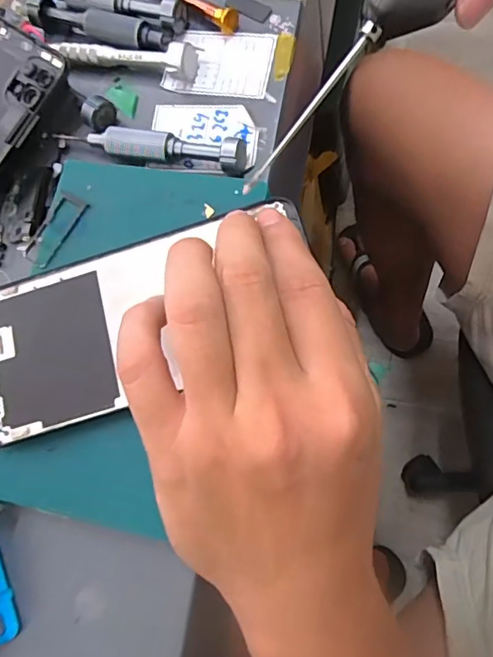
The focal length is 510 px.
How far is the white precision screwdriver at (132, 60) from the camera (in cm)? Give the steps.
Edge pixels: (48, 46), (198, 65)
Real span across the line of sight ≈ 8.2 cm
Span in the image = √((198 - 48)² + (65 - 46)²) = 151 px
Depth = focal length × real span / span in the image = 510 × 8.2 / 151 = 27.7 cm
